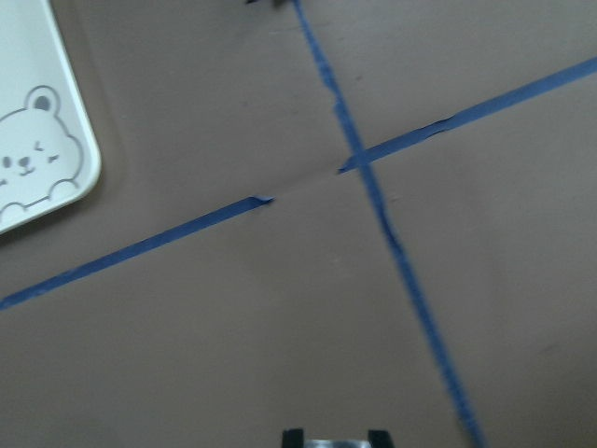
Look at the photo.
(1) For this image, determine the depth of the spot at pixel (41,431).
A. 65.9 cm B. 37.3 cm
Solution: B
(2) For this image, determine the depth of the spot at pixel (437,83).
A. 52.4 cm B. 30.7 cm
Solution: B
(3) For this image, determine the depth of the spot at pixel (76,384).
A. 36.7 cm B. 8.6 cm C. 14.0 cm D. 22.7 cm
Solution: A
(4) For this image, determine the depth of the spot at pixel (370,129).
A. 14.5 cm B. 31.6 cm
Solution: B
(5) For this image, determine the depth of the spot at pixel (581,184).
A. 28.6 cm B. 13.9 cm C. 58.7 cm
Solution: A
